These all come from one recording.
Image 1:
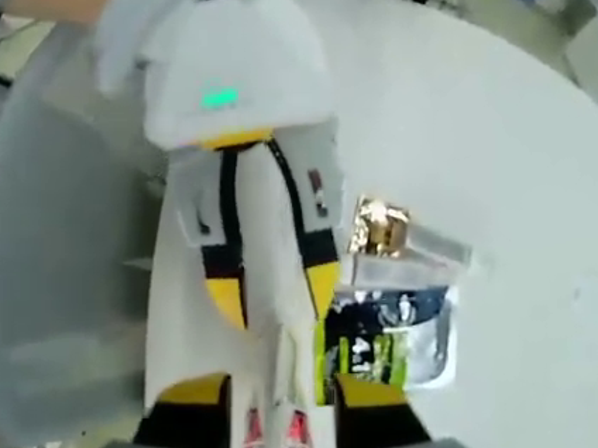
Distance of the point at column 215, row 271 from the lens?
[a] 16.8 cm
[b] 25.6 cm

[a] 16.8 cm

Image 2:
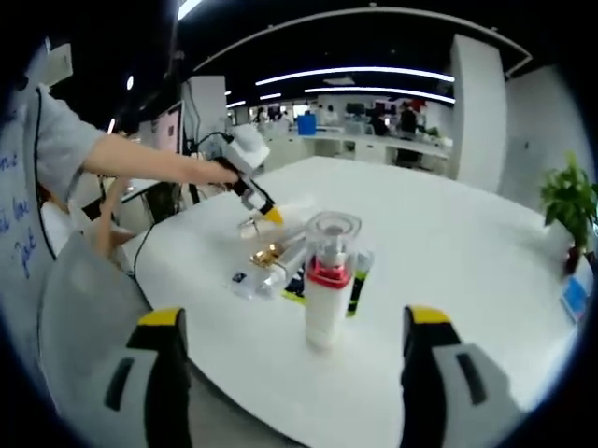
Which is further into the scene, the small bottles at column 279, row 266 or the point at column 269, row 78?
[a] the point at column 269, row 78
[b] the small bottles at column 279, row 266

[a] the point at column 269, row 78

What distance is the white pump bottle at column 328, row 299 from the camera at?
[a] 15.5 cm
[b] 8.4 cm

[a] 15.5 cm

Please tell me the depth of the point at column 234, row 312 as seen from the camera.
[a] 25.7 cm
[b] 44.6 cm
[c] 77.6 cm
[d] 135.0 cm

[a] 25.7 cm

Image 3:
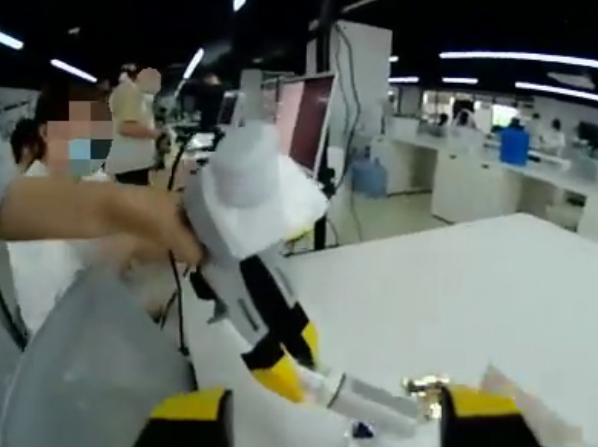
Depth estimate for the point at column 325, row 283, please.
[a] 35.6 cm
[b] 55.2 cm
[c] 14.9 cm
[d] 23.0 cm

[b] 55.2 cm

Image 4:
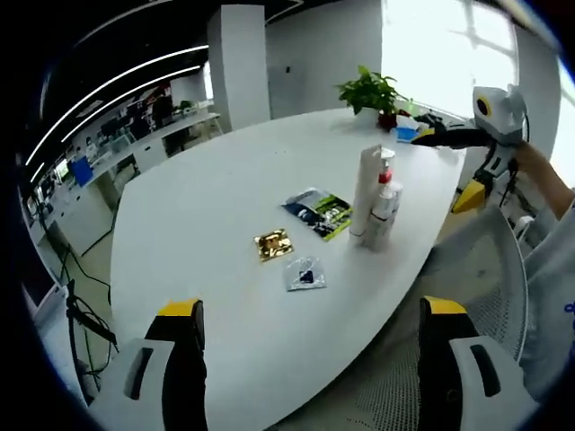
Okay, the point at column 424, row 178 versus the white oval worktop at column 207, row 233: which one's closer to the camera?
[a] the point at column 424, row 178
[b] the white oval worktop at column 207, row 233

[b] the white oval worktop at column 207, row 233

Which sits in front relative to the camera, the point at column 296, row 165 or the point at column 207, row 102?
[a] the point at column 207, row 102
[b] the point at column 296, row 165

[b] the point at column 296, row 165

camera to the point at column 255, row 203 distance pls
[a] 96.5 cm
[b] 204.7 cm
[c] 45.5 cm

[c] 45.5 cm

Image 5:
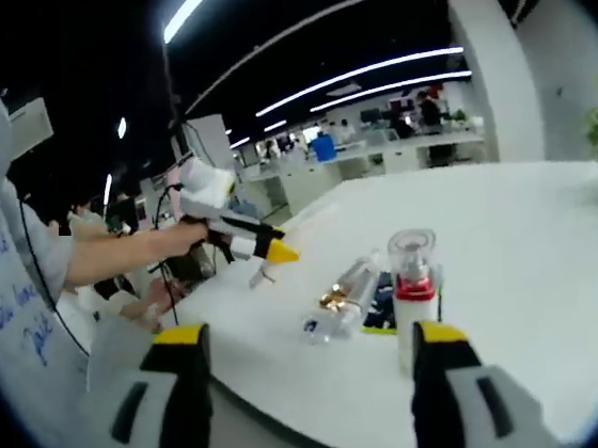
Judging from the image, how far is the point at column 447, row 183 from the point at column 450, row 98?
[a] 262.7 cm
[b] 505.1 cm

[b] 505.1 cm

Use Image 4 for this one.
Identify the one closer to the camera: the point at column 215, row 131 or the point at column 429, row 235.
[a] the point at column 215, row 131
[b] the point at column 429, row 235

[b] the point at column 429, row 235

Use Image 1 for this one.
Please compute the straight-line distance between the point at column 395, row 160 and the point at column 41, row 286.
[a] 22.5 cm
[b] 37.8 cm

[b] 37.8 cm

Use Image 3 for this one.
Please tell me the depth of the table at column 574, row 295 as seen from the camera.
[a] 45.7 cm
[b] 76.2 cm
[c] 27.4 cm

[a] 45.7 cm

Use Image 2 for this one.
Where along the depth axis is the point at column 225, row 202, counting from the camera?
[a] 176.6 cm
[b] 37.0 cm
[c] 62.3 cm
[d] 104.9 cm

[c] 62.3 cm

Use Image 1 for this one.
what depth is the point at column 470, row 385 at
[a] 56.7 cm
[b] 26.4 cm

[b] 26.4 cm

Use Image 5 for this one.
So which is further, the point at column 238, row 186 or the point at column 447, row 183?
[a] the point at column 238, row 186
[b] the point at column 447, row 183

[a] the point at column 238, row 186

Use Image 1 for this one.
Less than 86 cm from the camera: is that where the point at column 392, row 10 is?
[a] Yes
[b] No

[a] Yes

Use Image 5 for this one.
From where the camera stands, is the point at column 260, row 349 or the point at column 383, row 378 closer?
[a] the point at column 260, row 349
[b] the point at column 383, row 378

[b] the point at column 383, row 378

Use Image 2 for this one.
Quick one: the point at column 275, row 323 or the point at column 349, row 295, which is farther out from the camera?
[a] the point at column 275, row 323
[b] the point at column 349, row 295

[a] the point at column 275, row 323

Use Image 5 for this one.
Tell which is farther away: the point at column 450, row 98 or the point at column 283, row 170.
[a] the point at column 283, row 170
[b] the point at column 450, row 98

[b] the point at column 450, row 98

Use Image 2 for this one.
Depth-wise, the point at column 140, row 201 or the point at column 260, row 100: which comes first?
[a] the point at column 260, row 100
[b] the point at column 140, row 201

[b] the point at column 140, row 201

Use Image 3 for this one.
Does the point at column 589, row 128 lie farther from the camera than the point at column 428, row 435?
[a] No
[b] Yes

[b] Yes

